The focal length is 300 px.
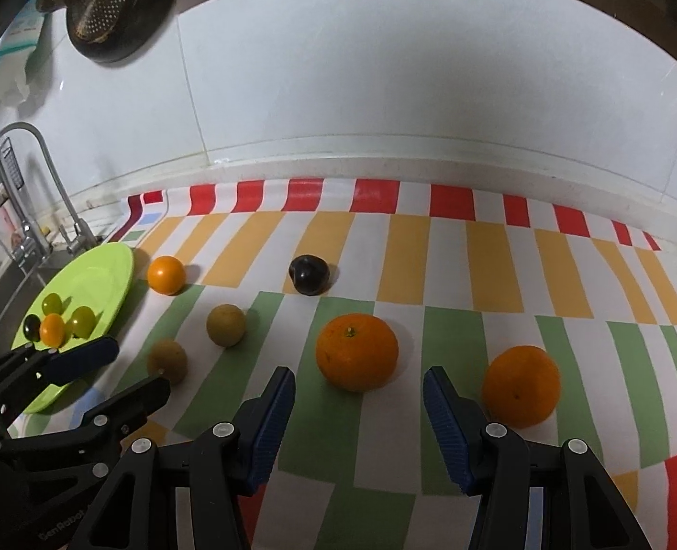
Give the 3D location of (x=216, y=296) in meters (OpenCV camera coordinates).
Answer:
(-0.094, 0.015, 0.213)

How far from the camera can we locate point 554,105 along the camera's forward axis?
0.194 meters

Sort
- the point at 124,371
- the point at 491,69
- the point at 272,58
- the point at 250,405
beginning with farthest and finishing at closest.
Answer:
the point at 272,58 → the point at 491,69 → the point at 124,371 → the point at 250,405

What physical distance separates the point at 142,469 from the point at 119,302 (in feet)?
0.630

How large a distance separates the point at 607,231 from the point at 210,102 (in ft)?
1.507

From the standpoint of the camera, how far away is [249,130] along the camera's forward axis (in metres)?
0.288

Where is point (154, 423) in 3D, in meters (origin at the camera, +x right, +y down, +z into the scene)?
(-0.115, 0.088, 0.138)

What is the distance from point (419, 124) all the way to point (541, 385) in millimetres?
248

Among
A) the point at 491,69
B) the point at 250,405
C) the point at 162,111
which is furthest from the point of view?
the point at 162,111

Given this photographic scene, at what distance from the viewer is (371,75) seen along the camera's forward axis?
22.8 cm

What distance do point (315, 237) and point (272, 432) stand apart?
188 mm

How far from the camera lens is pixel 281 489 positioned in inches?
4.36

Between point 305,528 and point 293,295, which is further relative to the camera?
point 293,295

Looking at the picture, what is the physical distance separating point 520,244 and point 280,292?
0.667 ft

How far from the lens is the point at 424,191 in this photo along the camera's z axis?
272 mm

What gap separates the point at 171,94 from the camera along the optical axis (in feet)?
0.858

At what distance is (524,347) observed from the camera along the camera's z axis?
116 mm

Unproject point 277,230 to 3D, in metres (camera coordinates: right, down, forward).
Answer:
(-0.057, -0.042, 0.268)

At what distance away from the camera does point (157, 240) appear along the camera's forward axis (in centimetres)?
29.6

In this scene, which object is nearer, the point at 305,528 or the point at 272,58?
the point at 305,528

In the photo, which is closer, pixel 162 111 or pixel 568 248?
pixel 568 248

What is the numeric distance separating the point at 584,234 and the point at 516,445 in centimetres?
27.3

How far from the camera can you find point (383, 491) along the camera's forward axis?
0.106 meters
